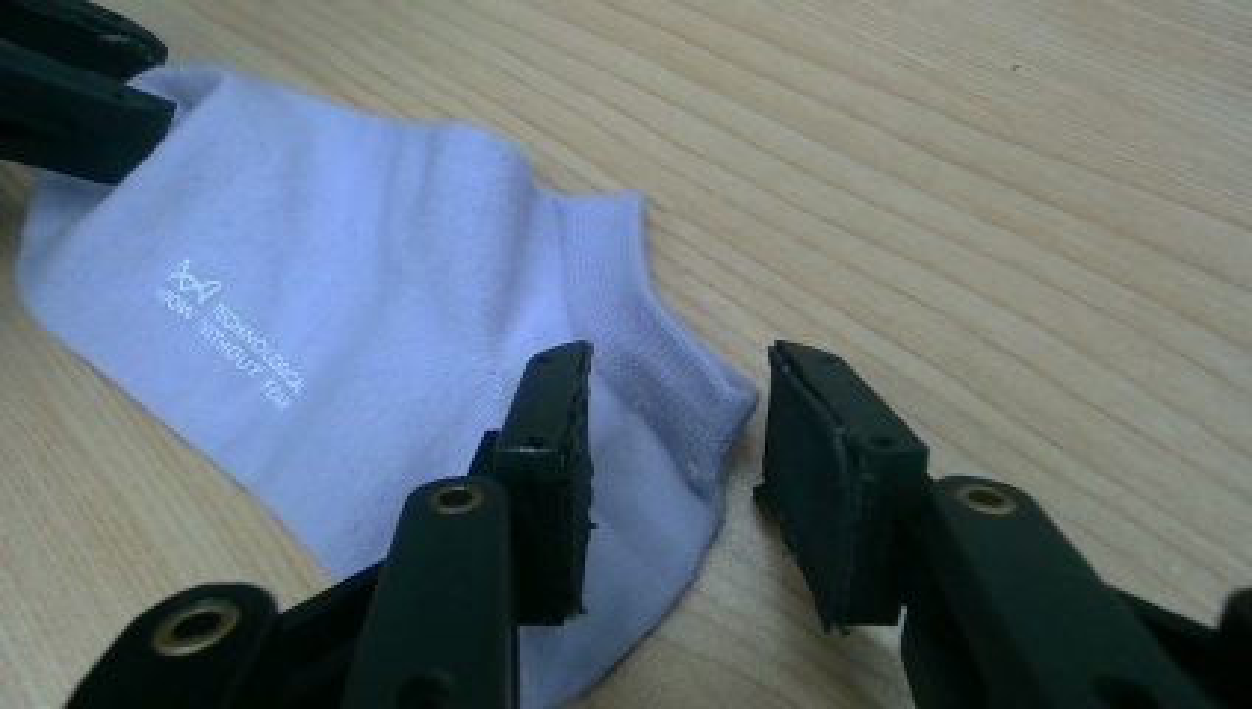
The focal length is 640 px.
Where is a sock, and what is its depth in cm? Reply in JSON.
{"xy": [314, 285], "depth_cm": 13.0}
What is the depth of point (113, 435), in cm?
12.8
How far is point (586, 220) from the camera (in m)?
0.13
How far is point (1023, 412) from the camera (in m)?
0.11
